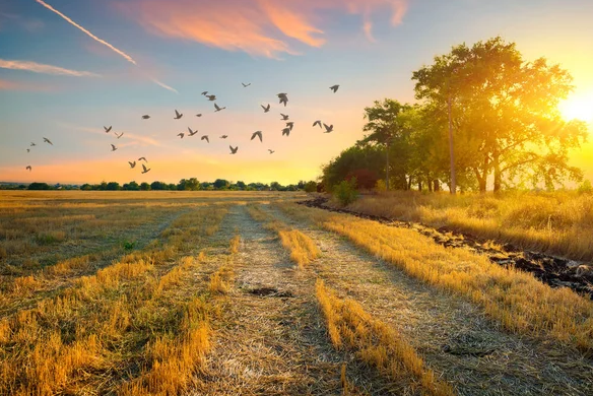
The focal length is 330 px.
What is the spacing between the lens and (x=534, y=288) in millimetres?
7680

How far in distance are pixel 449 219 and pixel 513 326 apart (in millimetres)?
14907

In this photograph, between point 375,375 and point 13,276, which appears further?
point 13,276

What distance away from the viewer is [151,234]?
18131 mm

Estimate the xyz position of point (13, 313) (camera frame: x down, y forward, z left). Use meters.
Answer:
(2.36, 6.75, 5.78)

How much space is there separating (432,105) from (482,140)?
6686 mm

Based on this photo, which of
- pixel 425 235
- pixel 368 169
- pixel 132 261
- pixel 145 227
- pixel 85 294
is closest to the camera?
pixel 85 294

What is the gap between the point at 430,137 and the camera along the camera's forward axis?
36.8m

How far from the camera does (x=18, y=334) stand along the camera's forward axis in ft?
18.1

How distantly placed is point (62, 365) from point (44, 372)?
0.72 ft

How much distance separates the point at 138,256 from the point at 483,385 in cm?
1081

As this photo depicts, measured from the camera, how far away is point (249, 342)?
5561 millimetres

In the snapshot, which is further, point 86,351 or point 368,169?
point 368,169

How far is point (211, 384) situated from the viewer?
441 centimetres

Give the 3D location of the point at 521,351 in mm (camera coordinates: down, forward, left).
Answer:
(2437, 5272, -3558)

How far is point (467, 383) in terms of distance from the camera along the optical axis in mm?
4451

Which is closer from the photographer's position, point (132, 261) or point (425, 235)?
point (132, 261)

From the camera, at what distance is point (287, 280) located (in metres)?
9.21

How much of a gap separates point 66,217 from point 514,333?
27655 mm

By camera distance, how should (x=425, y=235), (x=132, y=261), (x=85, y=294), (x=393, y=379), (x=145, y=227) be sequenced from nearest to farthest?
(x=393, y=379)
(x=85, y=294)
(x=132, y=261)
(x=425, y=235)
(x=145, y=227)

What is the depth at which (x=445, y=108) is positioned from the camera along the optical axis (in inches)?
1354

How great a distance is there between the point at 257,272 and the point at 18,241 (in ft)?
37.6

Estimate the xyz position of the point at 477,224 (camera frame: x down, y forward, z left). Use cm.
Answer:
(138, 1702, -925)
